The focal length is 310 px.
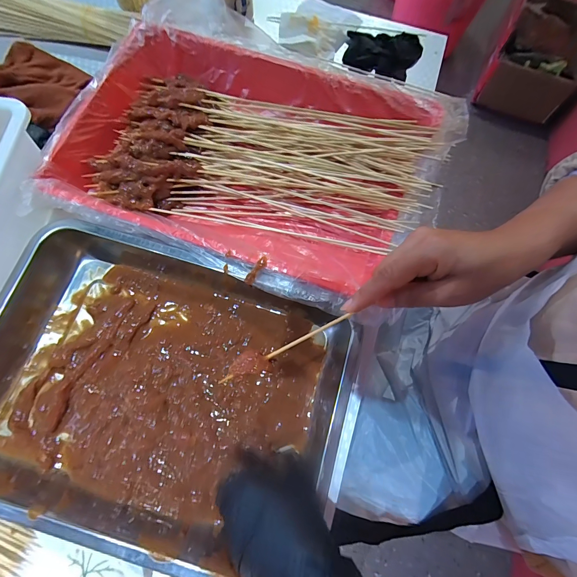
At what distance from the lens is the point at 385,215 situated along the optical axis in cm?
35.3

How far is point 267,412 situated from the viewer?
31.3 centimetres

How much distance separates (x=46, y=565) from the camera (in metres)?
0.276

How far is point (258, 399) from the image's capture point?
0.314m

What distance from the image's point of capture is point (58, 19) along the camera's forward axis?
0.440 meters

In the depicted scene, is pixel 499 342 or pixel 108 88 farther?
pixel 108 88

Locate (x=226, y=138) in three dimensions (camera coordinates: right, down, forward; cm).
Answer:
(-7.2, -17.4, 35.4)

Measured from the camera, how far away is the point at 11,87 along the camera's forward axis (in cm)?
37.3

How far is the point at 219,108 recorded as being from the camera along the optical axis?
36.8cm

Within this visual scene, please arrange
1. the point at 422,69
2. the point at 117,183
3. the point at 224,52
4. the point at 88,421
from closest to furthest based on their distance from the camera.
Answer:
the point at 88,421, the point at 117,183, the point at 224,52, the point at 422,69

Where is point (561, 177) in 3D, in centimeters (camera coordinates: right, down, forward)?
(25.6, -10.4, 28.7)

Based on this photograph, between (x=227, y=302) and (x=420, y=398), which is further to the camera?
(x=420, y=398)

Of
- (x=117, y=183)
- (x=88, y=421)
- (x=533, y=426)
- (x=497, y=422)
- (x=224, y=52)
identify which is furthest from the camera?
(x=224, y=52)

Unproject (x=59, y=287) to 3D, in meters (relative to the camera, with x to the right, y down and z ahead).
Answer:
(-0.274, -0.001, 0.367)

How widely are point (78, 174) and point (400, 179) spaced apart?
0.368 m

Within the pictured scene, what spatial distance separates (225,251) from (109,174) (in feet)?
0.535

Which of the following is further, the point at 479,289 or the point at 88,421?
the point at 88,421

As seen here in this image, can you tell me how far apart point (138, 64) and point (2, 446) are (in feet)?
1.505

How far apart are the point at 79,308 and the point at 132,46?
1.074ft

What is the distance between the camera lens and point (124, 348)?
1.059ft

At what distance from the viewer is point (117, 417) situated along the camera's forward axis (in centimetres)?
30.2

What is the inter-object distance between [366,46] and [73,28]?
425mm

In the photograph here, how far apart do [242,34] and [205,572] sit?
22.09 inches
